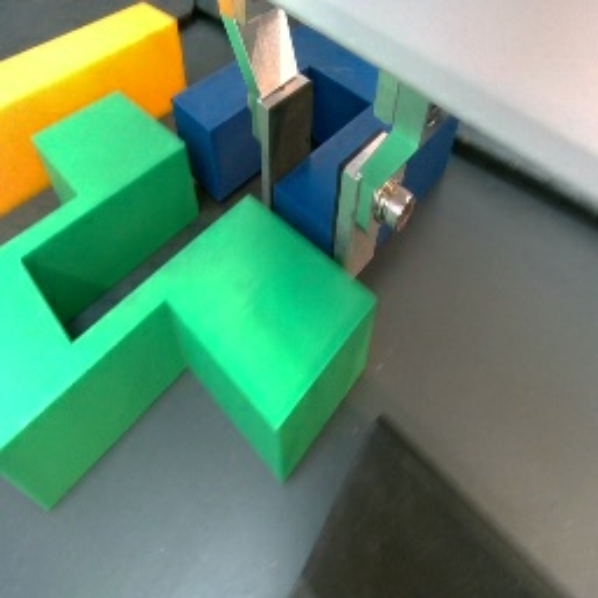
**What's the distance from my viewpoint to pixel column 381, row 475 in cm?**
The camera is separated from pixel column 381, row 475 by 8.5 cm.

**Of pixel column 463, row 216 and pixel column 300, row 265, which is a longer way from the camera?**
Between pixel column 463, row 216 and pixel column 300, row 265, the greater distance from the camera belongs to pixel column 463, row 216.

**From where the camera is, is pixel column 276, row 524 the more distant one compared to pixel column 587, row 384?**
no

**Range to pixel column 491, row 370 in cm?**
The camera sees pixel column 491, row 370 at a depth of 13.6 cm.

**how far away is pixel column 512, row 522 from the camera in this shot
[cm]**
In this image, the depth of pixel column 512, row 522 is roughly 11.0 cm.

